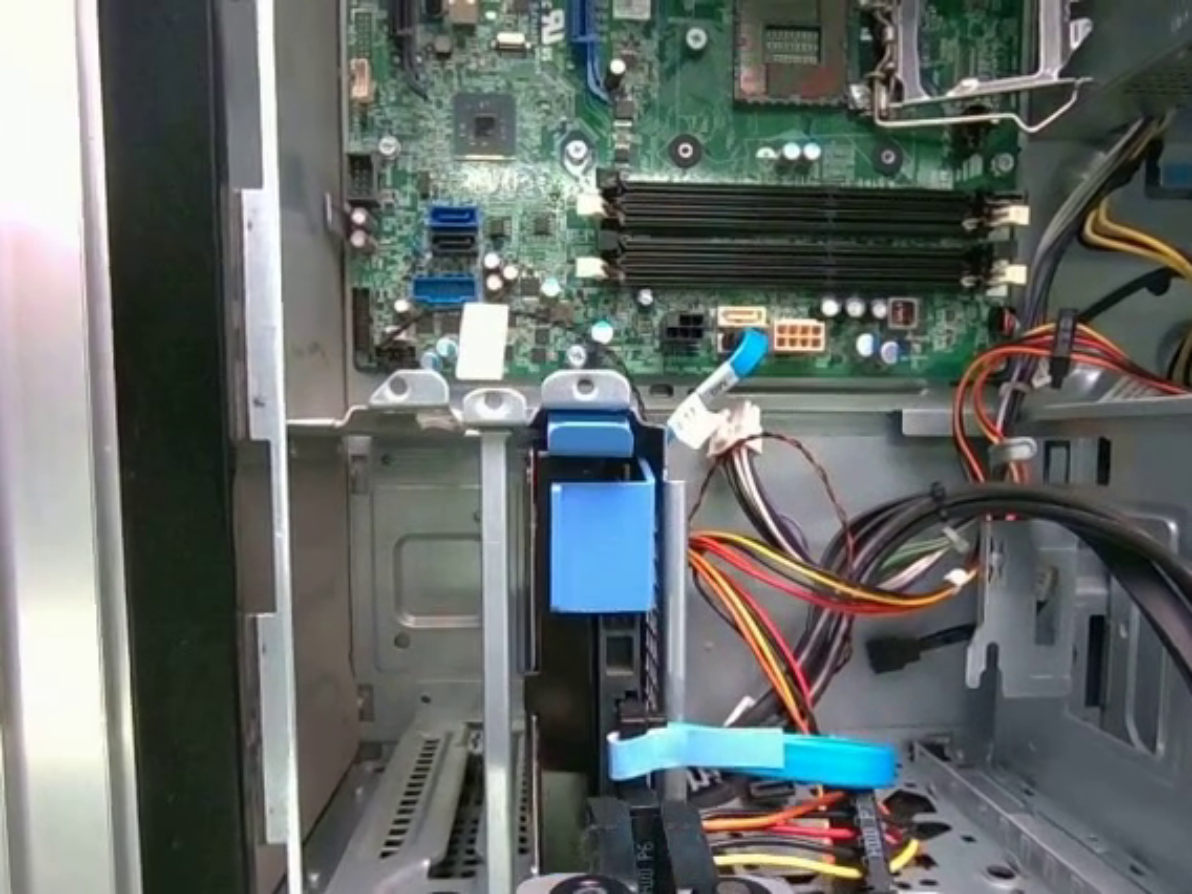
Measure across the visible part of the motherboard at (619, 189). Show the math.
Real size: about 23.8 cm
Opposite edges: (347, 188), (1012, 191)
Apparent size = sqrt((1012 - 347)^2 + (191 - 188)^2) = 665 px
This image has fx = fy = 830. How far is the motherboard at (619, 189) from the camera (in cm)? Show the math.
Depth = focal length * real size / apparent size = 830 * 23.8 / 665 = 29.7 cm
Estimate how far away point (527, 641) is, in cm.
17.2
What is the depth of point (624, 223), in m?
0.290
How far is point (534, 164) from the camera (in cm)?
29.3
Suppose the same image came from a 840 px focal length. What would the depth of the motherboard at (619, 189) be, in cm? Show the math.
Depth = focal length * real size / apparent size = 840 * 23.8 / 665 = 30.1 cm
